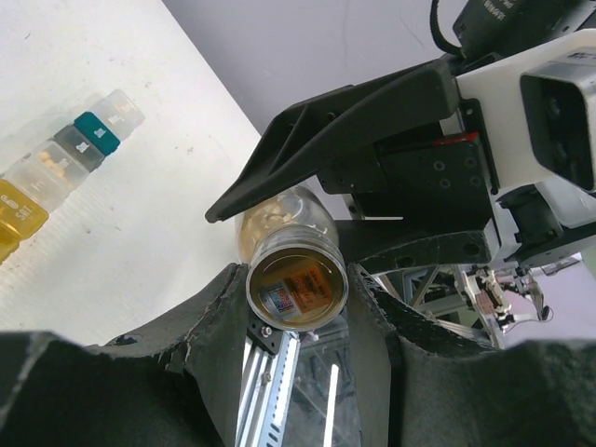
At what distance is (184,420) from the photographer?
0.158ft

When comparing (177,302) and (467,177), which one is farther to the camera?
(177,302)

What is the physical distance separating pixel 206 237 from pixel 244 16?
1.284ft

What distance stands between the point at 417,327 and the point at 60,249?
0.303 metres

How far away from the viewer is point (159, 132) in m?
0.443

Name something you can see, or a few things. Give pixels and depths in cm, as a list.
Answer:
- containers [55,172]: 28.5 cm

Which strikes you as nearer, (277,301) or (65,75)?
(277,301)

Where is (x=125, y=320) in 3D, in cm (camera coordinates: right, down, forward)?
(-15.0, 8.1, 31.4)

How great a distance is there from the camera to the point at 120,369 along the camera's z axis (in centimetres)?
3.2

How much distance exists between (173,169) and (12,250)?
0.707 feet

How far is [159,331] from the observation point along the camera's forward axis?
7.7 cm

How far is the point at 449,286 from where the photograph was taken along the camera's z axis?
2.739 meters

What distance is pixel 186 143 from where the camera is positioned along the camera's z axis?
47.8 cm

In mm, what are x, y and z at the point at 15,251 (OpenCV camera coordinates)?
(-207, 18, 263)

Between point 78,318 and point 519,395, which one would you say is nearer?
point 519,395

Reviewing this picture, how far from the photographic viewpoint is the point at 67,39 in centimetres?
37.6

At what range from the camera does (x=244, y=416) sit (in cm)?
7.4

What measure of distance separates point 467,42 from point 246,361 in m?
0.211
